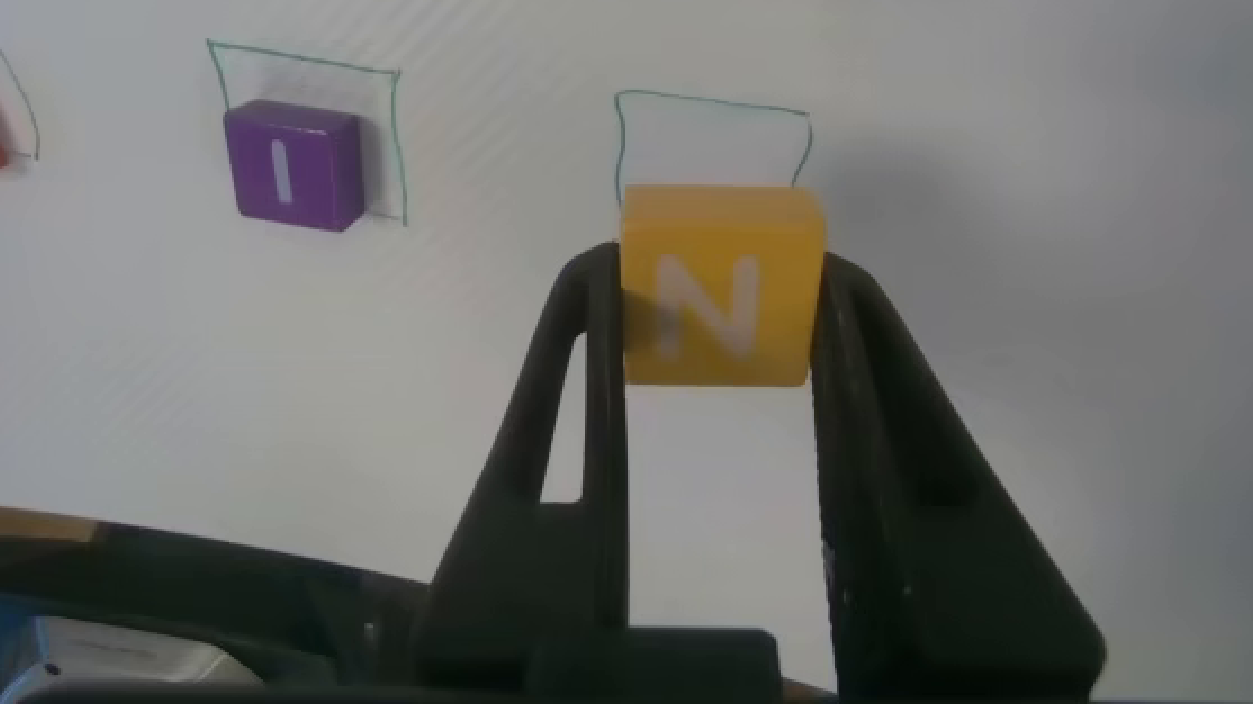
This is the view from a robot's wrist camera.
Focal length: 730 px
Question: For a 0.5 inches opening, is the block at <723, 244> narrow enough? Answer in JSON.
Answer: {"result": false}

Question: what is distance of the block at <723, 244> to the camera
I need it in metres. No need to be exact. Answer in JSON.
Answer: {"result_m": 0.11}

